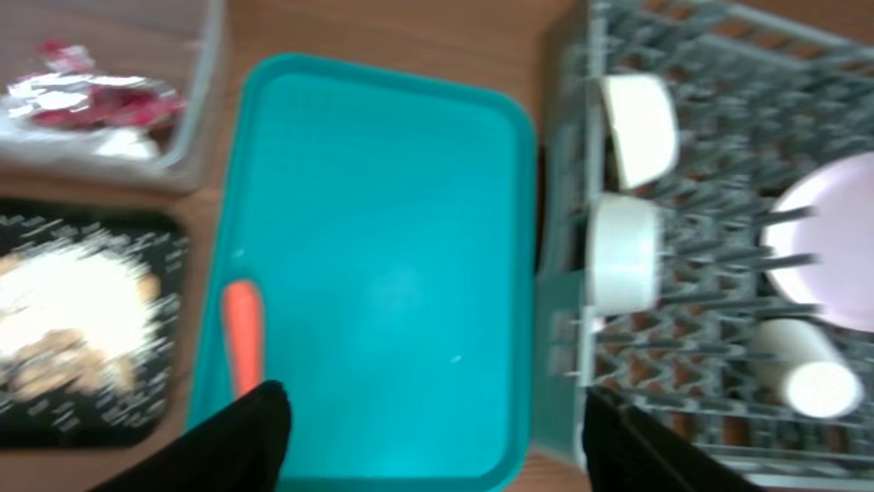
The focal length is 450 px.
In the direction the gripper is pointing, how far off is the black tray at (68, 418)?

18.4cm along the approach axis.

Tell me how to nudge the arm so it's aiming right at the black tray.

That's 29.6cm to the left and 20.7cm down.

